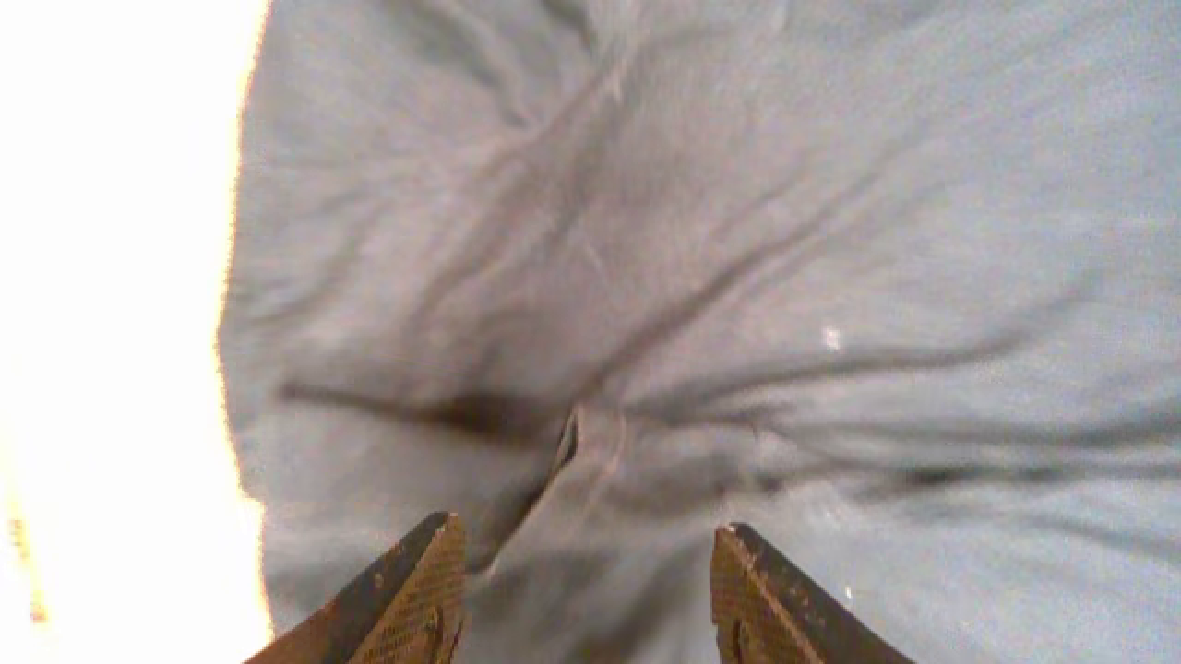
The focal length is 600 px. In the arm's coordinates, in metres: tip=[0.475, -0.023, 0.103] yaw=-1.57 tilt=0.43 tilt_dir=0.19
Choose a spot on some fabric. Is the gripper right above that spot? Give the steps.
Fabric: pixel (703, 264)
Where the gripper would land: (617, 420)
Offset right in the image: about 0.029 m
Offset up in the image: about 0.053 m
Image right, in the arm's axes = (cos(yaw), sin(yaw)) = (cos(-1.57), sin(-1.57)) = (0.001, -1.000)
Image up, in the arm's axes = (-sin(yaw), cos(yaw)) = (1.000, 0.001)
Move = offset right * image right + offset up * image up = 0.029 * (0.001, -1.000) + 0.053 * (1.000, 0.001) = (0.053, -0.029) m
Goal = tip + move = (0.475, -0.023) + (0.053, -0.029) = (0.528, -0.052) m
Length of the move = sqrt(0.053^2 + (-0.029)^2) = 0.060 m
Lined up (within 0.02 m)? 0.060 >= 0.02, so no
